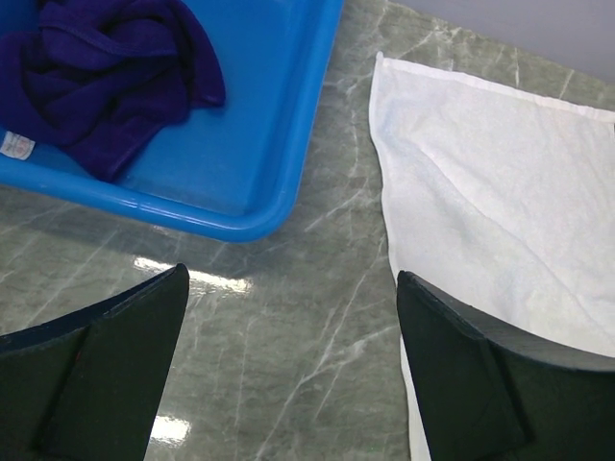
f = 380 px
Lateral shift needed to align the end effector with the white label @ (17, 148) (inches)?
My estimate is 10.8 in left.

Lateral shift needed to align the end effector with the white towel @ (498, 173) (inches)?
My estimate is 9.4 in right.

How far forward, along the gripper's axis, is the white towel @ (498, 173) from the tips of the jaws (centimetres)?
About 27.2 cm along the axis.

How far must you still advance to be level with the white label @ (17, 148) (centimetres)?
Around 20.6 cm forward.

